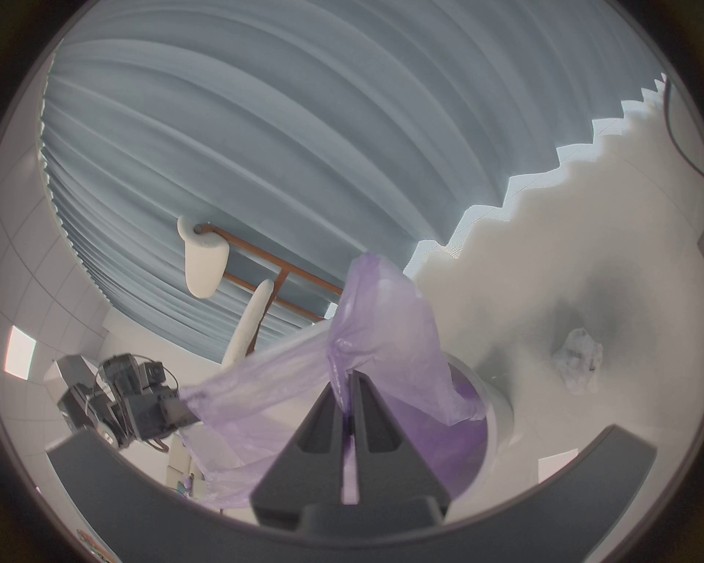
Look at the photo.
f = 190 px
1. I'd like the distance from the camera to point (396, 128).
Roughly 16.8 in.
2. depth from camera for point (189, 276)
Roughly 27.7 in.
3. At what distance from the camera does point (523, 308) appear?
Roughly 13.6 in.
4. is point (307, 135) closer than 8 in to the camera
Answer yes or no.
No.
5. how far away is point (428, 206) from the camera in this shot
Roughly 21.3 in.
